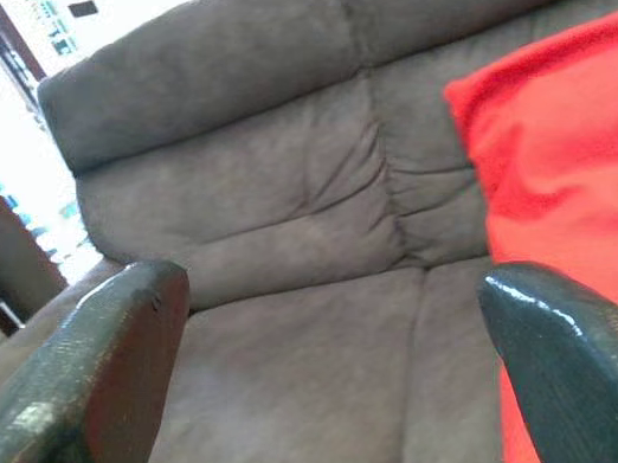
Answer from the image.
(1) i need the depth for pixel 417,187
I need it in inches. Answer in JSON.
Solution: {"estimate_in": 30}
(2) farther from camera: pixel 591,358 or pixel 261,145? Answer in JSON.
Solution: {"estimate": "pixel 261,145"}
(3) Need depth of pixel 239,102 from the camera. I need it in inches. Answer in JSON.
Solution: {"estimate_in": 32}
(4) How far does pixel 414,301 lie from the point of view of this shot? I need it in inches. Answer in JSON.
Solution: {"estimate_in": 27}
